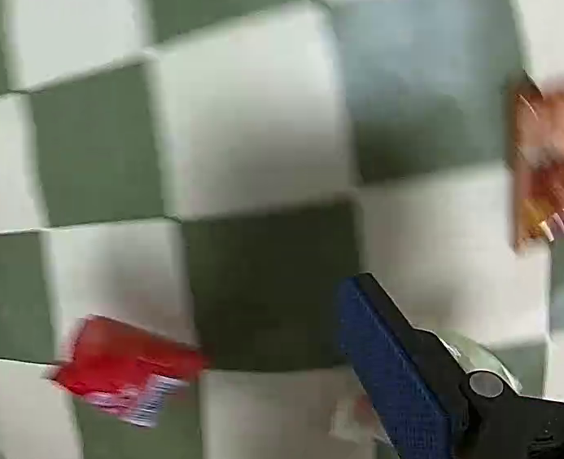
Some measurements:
### From this vantage point, how far off is the surface at [141, 152], in centimeters? No need to be exact.
21 cm

### Estimate depth: the surface at [404, 152]. Report lengths in centimeters. No need to be exact.
18 cm

### Estimate the real-world distance between the checkered blanket at pixel [232, 41] and the surface at [241, 147]. Report lengths in centimeters. No need to be exact.
4 cm

### Say the depth of the checkered blanket at pixel [232, 41]. Report lengths in centimeters. No need to be exact.
19 cm

### What's the camera depth reading for the surface at [241, 147], in centimeters? No need to be exact.
20 cm

### depth check: the surface at [560, 147] beyond the surface at [249, 307]? (Y/N)
N

